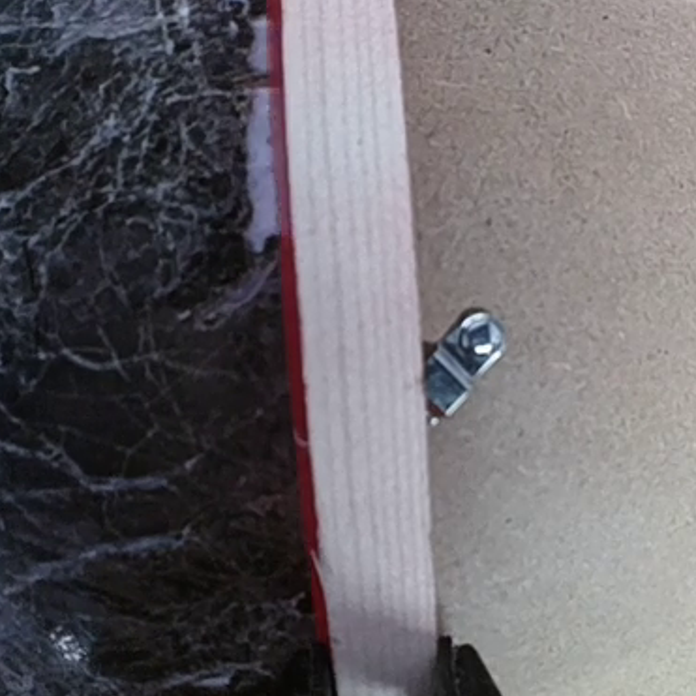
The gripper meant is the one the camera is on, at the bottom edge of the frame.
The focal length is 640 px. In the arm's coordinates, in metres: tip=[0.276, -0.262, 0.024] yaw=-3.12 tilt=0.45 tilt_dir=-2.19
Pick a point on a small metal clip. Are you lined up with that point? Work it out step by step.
Small metal clip: pixel (464, 364)
Spot straight below the gripper: (385, 673)
Offset right in the image: about 0.012 m
Offset up in the image: about 0.049 m
Image right, in the arm's axes = (cos(yaw), sin(yaw)) = (cos(-3.12), sin(-3.12)) = (-1.000, -0.022)
Image up, in the arm's axes = (-sin(yaw), cos(yaw)) = (0.022, -1.000)
Move = offset right * image right + offset up * image up = 0.012 * (-1.000, -0.022) + 0.049 * (0.022, -1.000) = (-0.011, -0.049) m
Goal = tip + move = (0.276, -0.262) + (-0.011, -0.049) = (0.265, -0.311) m
Length of the move = sqrt((-0.011)^2 + (-0.049)^2) = 0.050 m
Lined up (within 0.02 m)? 0.050 >= 0.02, so no
